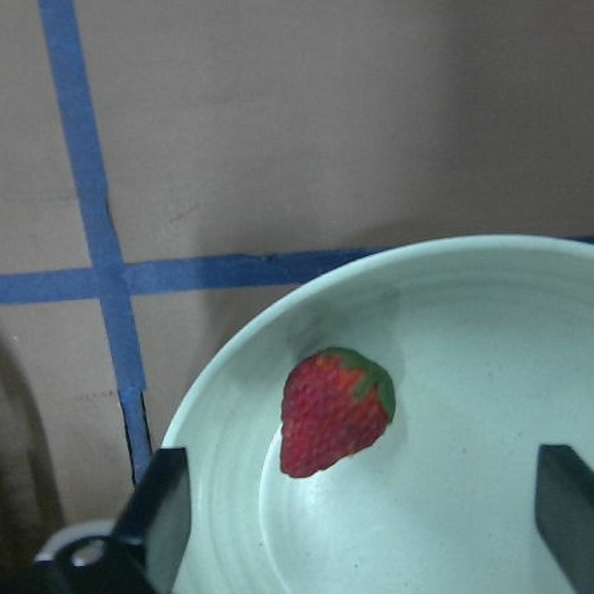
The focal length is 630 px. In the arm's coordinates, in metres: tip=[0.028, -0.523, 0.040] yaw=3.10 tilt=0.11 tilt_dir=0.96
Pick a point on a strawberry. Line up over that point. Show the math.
Strawberry: pixel (338, 407)
Spot straight below the gripper: (363, 423)
Gap right in the picture: about -0.007 m
Gap up in the picture: about 0.006 m
Picture right, in the arm's axes = (cos(yaw), sin(yaw)) = (cos(3.10), sin(3.10)) = (-0.999, 0.042)
Picture up, in the arm's axes = (-sin(yaw), cos(yaw)) = (-0.042, -0.999)
Move = gap right * picture right + gap up * picture up = -0.007 * (-0.999, 0.042) + 0.006 * (-0.042, -0.999) = (0.007, -0.006) m
New position = tip + move = (0.028, -0.523) + (0.007, -0.006) = (0.035, -0.529) m
Length of the move = sqrt(0.007^2 + (-0.006)^2) = 0.009 m
Lined up already (within 0.02 m)? 0.009 < 0.02, so yes
